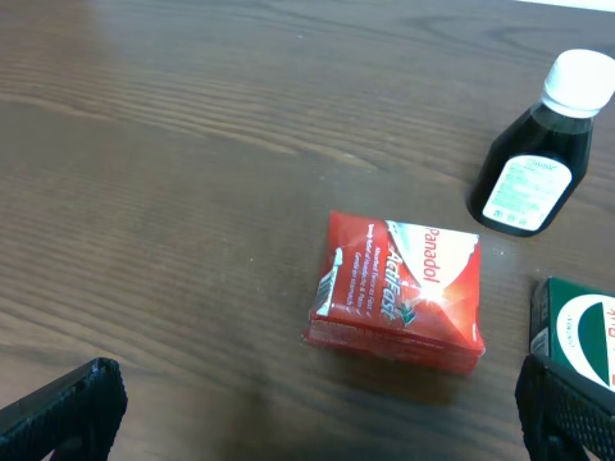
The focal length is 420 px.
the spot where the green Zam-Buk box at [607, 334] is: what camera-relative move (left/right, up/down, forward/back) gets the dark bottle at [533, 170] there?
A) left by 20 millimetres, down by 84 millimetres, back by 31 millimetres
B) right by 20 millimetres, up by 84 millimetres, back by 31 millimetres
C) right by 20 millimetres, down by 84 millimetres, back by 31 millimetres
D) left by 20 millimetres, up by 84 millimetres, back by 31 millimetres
C
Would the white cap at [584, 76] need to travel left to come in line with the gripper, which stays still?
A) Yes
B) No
A
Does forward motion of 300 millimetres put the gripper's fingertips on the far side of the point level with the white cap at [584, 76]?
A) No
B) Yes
B
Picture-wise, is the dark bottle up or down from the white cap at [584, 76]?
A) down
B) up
A
